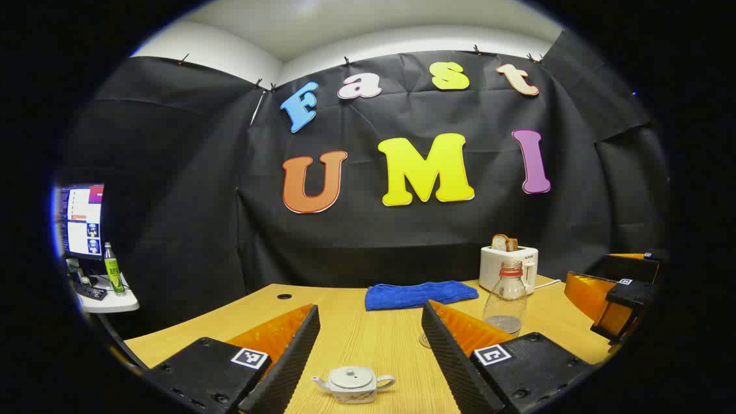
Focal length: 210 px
Estimate how far from the lens the spot at (474, 183) is.
A. 115 centimeters
B. 203 centimeters
C. 359 centimeters
D. 65 centimeters
Answer: D.
how far away is the table near (374, 333) from the camera in this shot
A. 20 centimeters
B. 35 centimeters
C. 64 centimeters
D. 11 centimeters
Answer: B.
Let me know the depth of the spot at (410, 195).
A. 69 centimeters
B. 108 centimeters
C. 171 centimeters
D. 44 centimeters
Answer: A.
I want to know how far the table near (374, 333) is from the spot at (239, 90).
A. 88 centimeters
B. 140 centimeters
C. 355 centimeters
D. 223 centimeters
Answer: B.
Which is closer: the spot at (408, 344), the spot at (239, 90)?
A. the spot at (239, 90)
B. the spot at (408, 344)
Answer: B.
The spot at (445, 166) to the spot at (455, 219), how far?
A. 10 centimeters
B. 14 centimeters
C. 21 centimeters
Answer: C.
